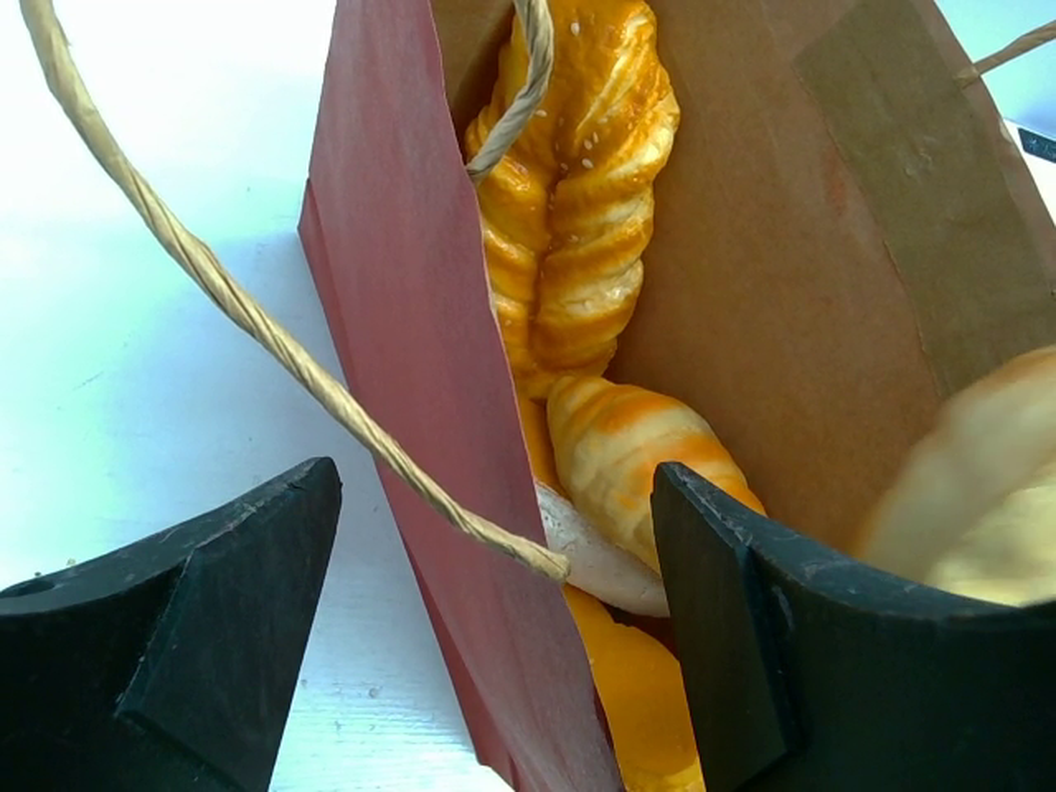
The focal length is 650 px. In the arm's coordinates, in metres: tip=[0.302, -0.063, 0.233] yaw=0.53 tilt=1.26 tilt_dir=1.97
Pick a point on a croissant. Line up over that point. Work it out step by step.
Croissant: at (614, 429)
Spot straight below the gripper: (354, 565)
Error right in the picture ≈ 0.082 m
Error up in the picture ≈ 0.046 m
Picture right, in the arm's axes = (cos(yaw), sin(yaw)) = (cos(0.53), sin(0.53)) = (0.863, 0.506)
Picture up, in the arm's axes = (-sin(yaw), cos(yaw)) = (-0.506, 0.863)
Move = error right · picture right + error up · picture up = 0.082 · (0.863, 0.506) + 0.046 · (-0.506, 0.863) = (0.047, 0.081) m
Target = tip + move = (0.302, -0.063) + (0.047, 0.081) = (0.349, 0.018) m
Distance to move = √(0.047² + 0.081²) = 0.094 m
Lined up before moving (within 0.02 m)? 0.094 ≥ 0.02, so no
